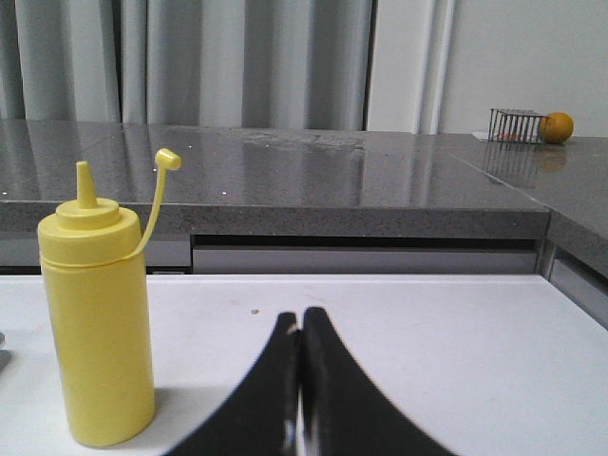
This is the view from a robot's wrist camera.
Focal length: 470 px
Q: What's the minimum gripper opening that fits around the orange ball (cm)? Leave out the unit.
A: 7.1
